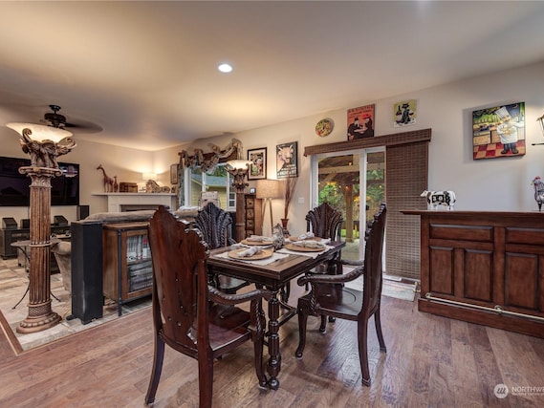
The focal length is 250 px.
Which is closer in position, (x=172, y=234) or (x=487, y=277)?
(x=172, y=234)

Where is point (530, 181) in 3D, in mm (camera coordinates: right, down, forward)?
(2882, -259, 2926)

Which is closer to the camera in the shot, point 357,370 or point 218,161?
point 357,370

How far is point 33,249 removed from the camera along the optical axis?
2118mm

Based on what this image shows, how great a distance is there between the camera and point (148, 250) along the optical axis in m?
2.63

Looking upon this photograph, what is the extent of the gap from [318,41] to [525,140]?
261 centimetres

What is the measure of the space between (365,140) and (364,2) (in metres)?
2.10

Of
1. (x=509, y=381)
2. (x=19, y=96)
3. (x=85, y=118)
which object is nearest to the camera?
(x=509, y=381)

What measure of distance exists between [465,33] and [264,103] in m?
2.40

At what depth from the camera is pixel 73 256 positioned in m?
2.22

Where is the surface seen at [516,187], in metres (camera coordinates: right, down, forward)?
(2.80, -0.19, 2.99)

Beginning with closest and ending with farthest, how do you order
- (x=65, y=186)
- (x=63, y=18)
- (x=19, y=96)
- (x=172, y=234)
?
(x=172, y=234) < (x=63, y=18) < (x=19, y=96) < (x=65, y=186)

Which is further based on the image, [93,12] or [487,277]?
[487,277]

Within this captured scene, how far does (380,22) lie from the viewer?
2.17 m

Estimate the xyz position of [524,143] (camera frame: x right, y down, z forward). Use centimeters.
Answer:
(283, -68, 294)

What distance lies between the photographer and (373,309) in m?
1.71

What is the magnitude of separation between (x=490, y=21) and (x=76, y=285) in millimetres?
4372

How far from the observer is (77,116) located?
13.8 ft

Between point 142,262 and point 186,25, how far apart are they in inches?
91.0

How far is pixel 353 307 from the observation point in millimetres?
1689

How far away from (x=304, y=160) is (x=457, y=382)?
3.53m

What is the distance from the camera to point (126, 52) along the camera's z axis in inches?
95.2

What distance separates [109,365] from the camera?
1667 mm
